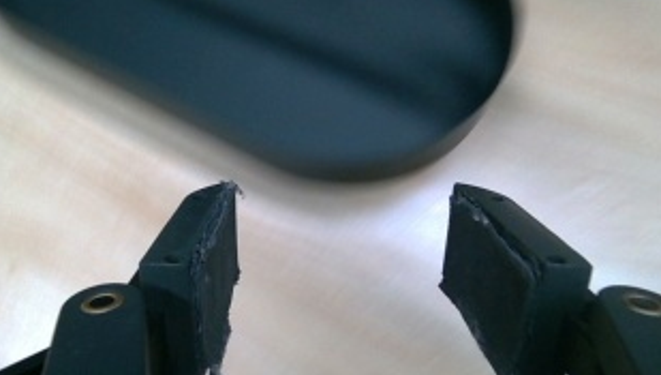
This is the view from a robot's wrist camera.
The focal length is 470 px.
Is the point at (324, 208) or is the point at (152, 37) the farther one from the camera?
the point at (152, 37)

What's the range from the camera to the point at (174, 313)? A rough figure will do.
7 cm

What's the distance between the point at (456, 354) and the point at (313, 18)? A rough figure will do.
17 cm

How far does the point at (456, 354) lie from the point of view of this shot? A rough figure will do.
18 cm

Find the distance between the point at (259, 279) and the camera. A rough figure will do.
19 cm

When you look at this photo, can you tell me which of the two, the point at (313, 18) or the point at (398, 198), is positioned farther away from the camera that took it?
the point at (313, 18)

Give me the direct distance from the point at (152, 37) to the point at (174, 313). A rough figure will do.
20 cm

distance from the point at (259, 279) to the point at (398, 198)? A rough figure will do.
7 cm

